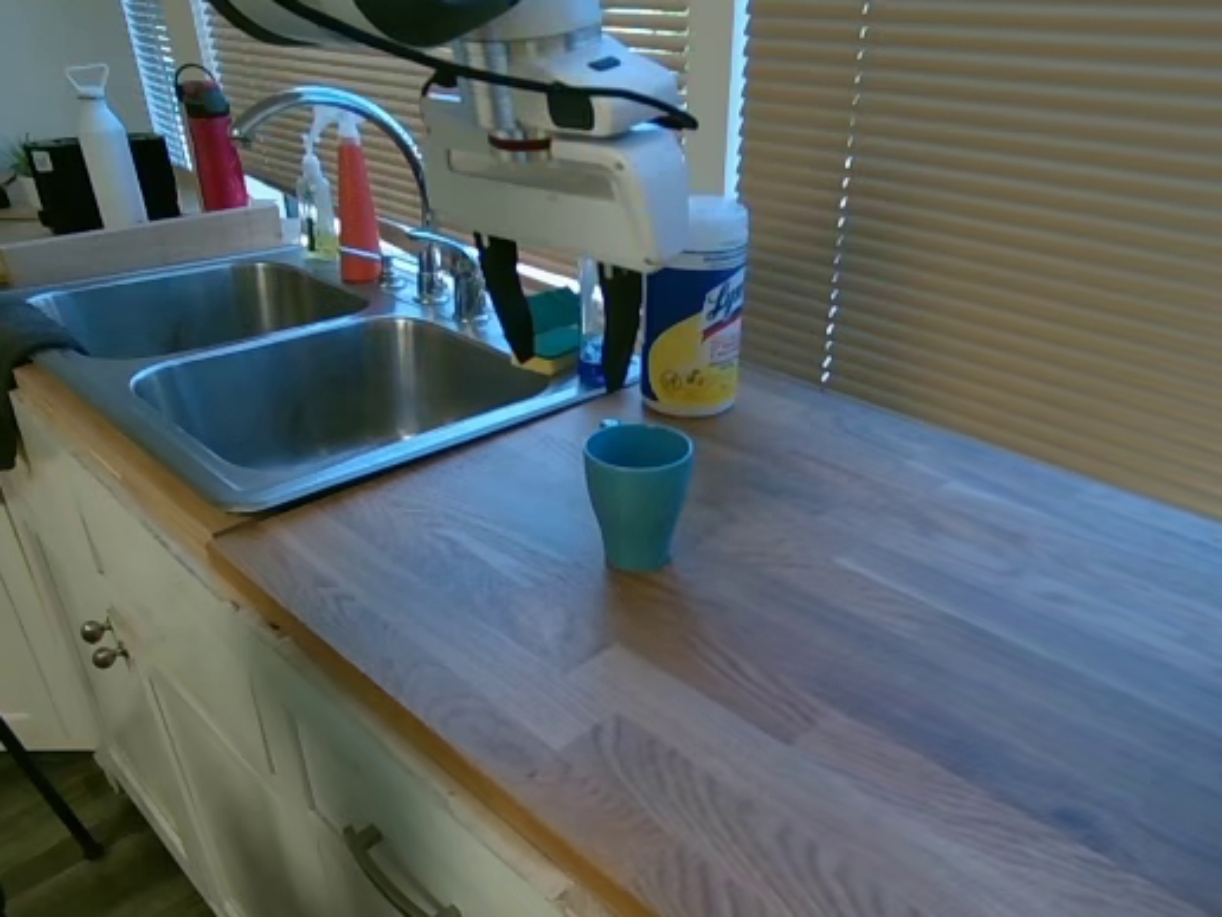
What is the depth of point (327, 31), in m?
0.459
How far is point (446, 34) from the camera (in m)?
0.445
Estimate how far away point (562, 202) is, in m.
0.557
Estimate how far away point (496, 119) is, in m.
0.523
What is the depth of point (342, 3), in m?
0.425
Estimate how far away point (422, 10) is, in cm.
42.5
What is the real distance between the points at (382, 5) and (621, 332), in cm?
23.7
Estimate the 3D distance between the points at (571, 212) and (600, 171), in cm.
3.5
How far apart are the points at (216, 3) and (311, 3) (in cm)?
9.0
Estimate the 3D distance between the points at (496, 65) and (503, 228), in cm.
11.4
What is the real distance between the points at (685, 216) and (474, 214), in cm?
15.5
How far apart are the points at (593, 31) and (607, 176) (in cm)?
7.5
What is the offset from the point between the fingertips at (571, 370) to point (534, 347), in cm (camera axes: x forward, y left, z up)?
2.0, 2.9, 2.1
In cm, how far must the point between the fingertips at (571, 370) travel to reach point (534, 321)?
4.8
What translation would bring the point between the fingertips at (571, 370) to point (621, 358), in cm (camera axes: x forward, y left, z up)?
-4.4, -3.5, 0.0
